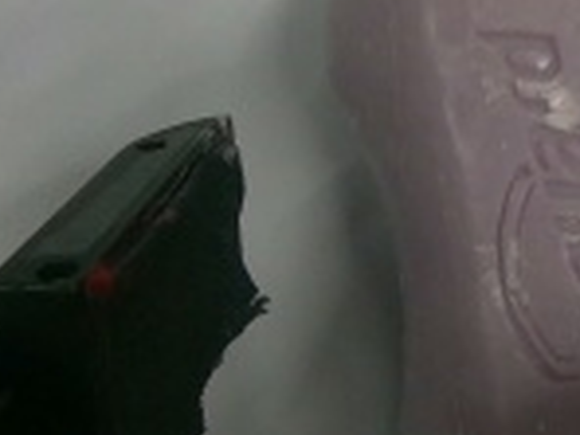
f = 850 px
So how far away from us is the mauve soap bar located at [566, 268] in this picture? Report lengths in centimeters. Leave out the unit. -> 8.8
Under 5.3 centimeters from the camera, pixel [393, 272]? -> no
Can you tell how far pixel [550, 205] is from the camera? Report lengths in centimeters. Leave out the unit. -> 8.9
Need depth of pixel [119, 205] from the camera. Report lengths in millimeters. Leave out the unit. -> 80
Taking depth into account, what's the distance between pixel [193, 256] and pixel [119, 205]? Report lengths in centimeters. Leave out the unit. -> 1.0
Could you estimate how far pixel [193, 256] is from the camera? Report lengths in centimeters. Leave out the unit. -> 8.6
